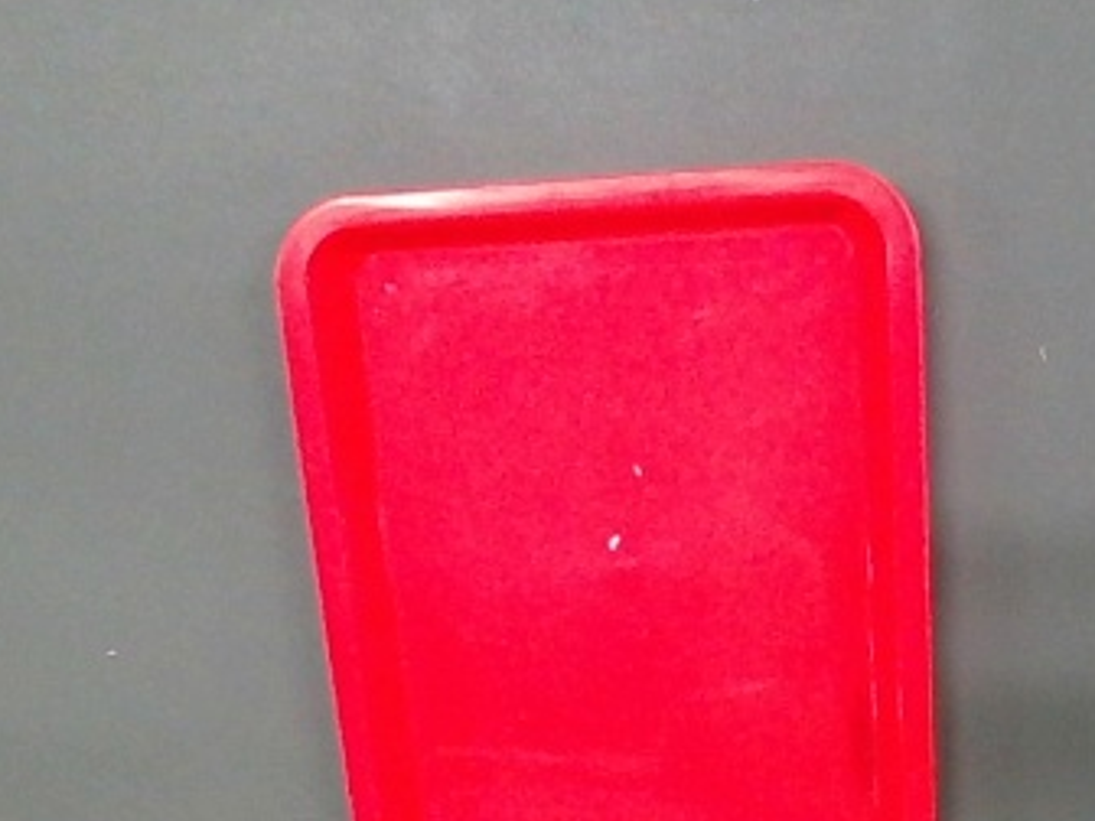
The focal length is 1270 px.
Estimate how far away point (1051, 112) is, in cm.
51.3
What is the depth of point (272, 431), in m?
0.564
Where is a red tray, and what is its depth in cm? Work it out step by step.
Location: (614, 421)
Endpoints: (316, 569), (928, 535)
Size in pixels = √((928 − 316)² + (569 − 535)²) = 613 px
Real size ≈ 27.0 cm
Depth = focal length × real size / size in pixels = 1270 × 27.0 / 613 = 55.9 cm
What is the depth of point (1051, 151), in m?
0.516
